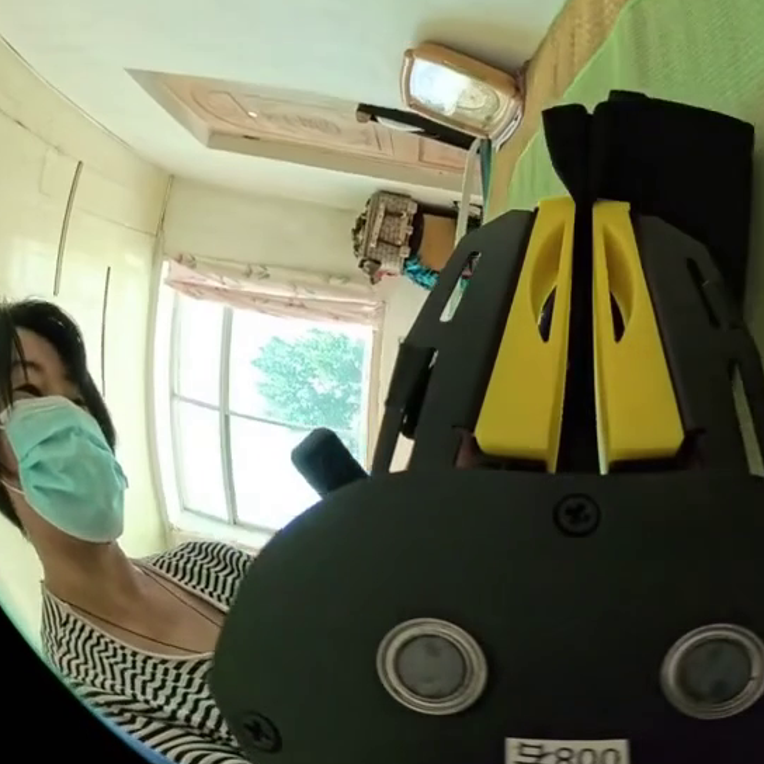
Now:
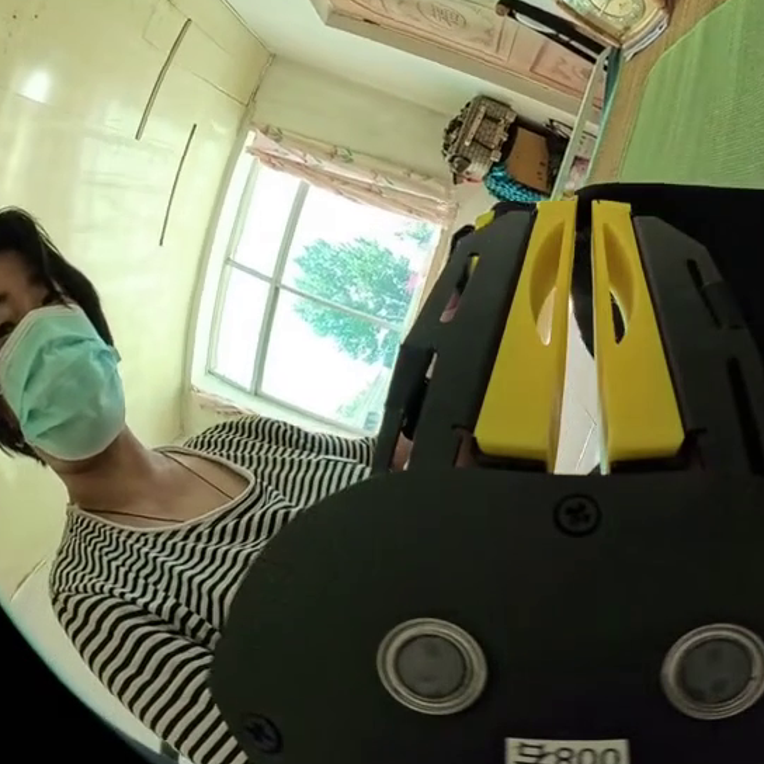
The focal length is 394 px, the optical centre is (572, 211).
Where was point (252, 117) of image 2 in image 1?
[163, 247]
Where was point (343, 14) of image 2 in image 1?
[223, 134]
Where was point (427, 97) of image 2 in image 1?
[331, 197]
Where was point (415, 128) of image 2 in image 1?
[324, 231]
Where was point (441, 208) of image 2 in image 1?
[368, 309]
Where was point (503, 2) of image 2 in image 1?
[361, 109]
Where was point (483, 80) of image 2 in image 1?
[375, 178]
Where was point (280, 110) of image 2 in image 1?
[189, 234]
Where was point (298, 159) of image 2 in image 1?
[216, 283]
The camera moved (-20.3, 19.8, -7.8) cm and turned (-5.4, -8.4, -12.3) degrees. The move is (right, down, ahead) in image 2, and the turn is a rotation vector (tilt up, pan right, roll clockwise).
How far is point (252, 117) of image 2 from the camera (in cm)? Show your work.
In image 1: (163, 247)
Lens distortion: too large to triangulate
Depth: about 281.2 cm
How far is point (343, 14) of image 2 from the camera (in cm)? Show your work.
In image 1: (223, 134)
Lens distortion: too large to triangulate
Depth: about 209.8 cm
